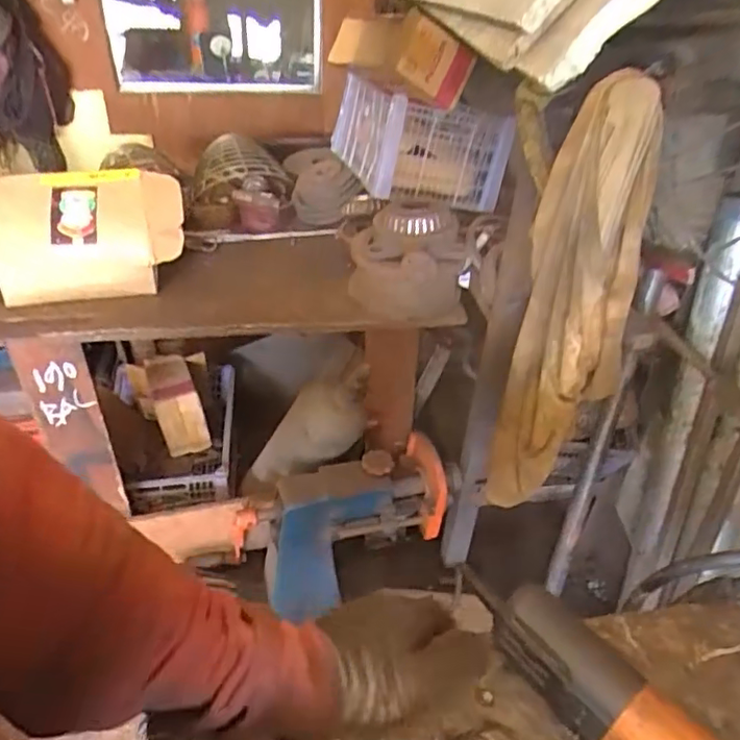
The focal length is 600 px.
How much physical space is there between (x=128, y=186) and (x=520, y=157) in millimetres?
675

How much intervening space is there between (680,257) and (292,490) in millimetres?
886

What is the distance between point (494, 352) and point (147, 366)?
870 mm

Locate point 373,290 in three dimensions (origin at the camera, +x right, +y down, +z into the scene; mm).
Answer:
(7, -144, 1081)

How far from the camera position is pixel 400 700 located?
41.7cm

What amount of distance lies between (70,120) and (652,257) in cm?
147.2

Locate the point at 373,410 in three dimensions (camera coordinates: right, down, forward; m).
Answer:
(0.008, 0.088, 1.318)

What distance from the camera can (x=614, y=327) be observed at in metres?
0.834

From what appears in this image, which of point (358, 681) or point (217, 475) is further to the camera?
point (217, 475)

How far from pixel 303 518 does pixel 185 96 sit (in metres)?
1.145

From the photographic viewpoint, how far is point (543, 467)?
1008 millimetres

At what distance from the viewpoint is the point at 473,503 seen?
1285 millimetres

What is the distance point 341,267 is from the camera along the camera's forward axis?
124.1 cm

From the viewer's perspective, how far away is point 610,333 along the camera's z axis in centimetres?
83.5

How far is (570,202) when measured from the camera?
0.796 meters

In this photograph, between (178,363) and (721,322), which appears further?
(178,363)

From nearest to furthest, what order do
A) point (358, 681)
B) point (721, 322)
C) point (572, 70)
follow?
point (358, 681) → point (572, 70) → point (721, 322)

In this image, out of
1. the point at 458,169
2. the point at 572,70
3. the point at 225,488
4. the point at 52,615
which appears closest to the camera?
the point at 52,615

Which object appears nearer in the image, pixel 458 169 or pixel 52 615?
pixel 52 615

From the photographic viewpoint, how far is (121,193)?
1.038 metres

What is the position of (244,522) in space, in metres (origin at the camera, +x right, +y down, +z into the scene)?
(-0.251, 0.306, 1.202)

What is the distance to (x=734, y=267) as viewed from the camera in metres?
0.907

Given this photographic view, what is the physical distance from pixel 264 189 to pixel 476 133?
18.54 inches
